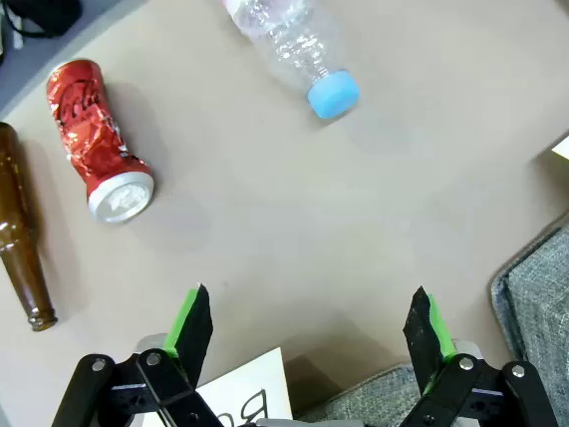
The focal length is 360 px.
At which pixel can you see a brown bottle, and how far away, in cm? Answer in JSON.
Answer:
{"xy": [8, 221], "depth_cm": 23.9}

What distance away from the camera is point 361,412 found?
0.217 meters

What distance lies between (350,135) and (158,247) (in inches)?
6.19

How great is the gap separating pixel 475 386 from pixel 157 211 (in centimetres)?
23.0

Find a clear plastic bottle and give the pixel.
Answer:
[282,32]

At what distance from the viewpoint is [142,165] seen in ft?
0.804

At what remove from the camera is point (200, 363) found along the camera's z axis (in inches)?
4.71

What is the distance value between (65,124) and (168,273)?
140mm

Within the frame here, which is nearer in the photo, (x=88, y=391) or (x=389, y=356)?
(x=88, y=391)

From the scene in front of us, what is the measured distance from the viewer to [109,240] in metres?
0.258

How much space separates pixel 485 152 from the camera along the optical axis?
0.224m

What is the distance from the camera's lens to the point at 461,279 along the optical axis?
0.219 meters

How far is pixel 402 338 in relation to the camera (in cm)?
22.1

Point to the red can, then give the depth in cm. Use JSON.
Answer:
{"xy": [98, 147], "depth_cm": 23.4}

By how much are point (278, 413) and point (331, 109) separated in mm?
188

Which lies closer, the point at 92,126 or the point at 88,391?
the point at 88,391

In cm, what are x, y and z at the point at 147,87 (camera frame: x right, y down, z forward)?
(-10.9, -10.2, 26.3)

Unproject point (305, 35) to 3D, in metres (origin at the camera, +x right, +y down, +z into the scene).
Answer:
(0.015, -0.128, 0.238)

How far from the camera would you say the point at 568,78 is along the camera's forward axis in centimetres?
21.5

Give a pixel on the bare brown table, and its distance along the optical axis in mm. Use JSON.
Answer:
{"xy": [292, 217], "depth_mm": 239}
